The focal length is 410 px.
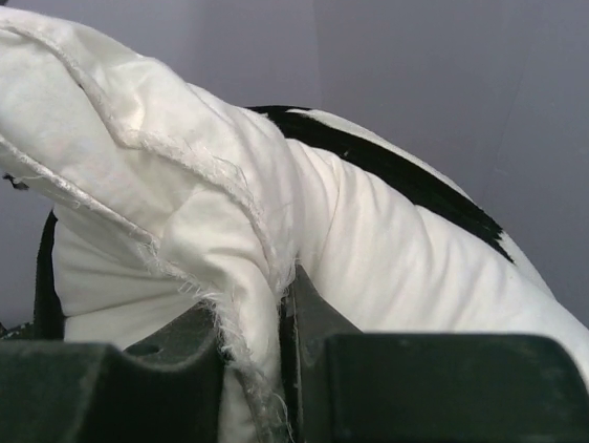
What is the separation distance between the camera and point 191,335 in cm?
8.6

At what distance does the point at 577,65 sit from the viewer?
420mm

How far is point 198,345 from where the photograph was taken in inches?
3.07

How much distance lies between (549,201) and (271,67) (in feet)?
1.698

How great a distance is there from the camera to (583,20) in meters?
0.404

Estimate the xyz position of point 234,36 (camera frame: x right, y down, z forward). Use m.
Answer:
(-0.104, -0.319, 0.710)

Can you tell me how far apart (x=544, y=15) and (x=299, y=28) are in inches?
17.22

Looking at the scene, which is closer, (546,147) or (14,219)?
(546,147)

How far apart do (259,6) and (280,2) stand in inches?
1.59

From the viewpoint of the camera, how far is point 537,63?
45.5 cm

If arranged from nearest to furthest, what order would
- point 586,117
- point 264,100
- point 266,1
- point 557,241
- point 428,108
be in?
point 586,117 → point 557,241 → point 428,108 → point 266,1 → point 264,100

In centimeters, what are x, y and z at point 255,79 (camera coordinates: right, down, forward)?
(-7.3, -26.5, 76.9)

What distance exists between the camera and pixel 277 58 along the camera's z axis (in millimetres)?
769

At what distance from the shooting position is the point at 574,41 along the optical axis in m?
0.415

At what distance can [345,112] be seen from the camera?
0.811 metres

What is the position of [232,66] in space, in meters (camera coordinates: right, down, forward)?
(-0.111, -0.276, 0.736)

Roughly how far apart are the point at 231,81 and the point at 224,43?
0.216 ft

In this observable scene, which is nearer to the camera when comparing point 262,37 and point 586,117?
point 586,117

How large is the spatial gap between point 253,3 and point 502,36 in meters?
0.412

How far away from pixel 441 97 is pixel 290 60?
1.049ft

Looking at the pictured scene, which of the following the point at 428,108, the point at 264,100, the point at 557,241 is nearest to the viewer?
the point at 557,241

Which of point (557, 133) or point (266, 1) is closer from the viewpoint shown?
point (557, 133)

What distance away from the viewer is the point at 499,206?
56.9 cm
